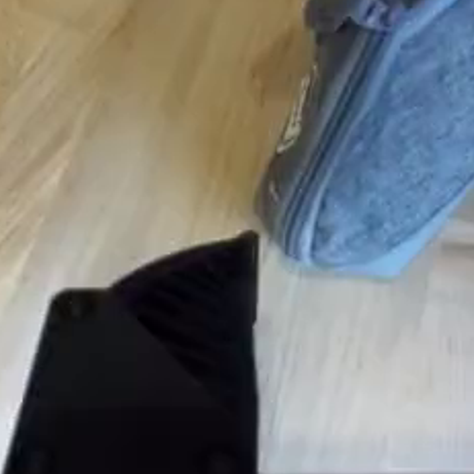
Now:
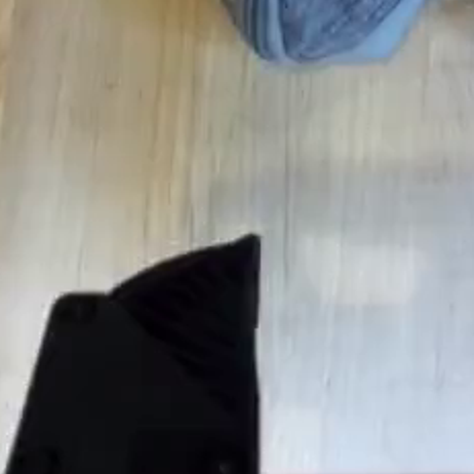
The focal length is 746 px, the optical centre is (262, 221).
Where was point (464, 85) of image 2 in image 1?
[456, 317]
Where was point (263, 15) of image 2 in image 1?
[303, 216]
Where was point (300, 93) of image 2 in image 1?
[309, 296]
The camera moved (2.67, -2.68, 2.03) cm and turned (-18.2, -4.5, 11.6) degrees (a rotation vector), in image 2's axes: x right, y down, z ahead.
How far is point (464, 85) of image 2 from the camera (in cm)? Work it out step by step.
Match in image 1: (456, 317)
Lens distortion: small
Corrected for the turn = (456, 317) rotated by (18.2, 4.5, -11.6) degrees = (516, 29)
Parallax in y = 29 - 85 = -56 px
Pixels from centre = 29 - 221 = -192 px
Depth = (focal length × move down - pixels from centre × move ahead) / parallax = (746 × (-2.68) - (-192) × 2.03) / (-56) = (-1999.28 - (-389.76)) / (-56) = -1609.52 / (-56) = 28.7 cm
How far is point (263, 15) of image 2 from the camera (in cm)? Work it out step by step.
Match in image 1: (303, 216)
Lens distortion: small
Corrected for the turn = (303, 216) rotated by (18.2, 4.5, -11.6) degrees = (339, -44)
Parallax in x = 339 - 263 = 76 px
Pixels from centre = 339 - 262 = 77 px
Depth = (focal length × move right - pixels from centre × move ahead) / parallax = (746 × 2.67 - 77 × 2.03) / 76 = (1991.82 - 156.31) / 76 = 1835.51 / 76 = 24.2 cm
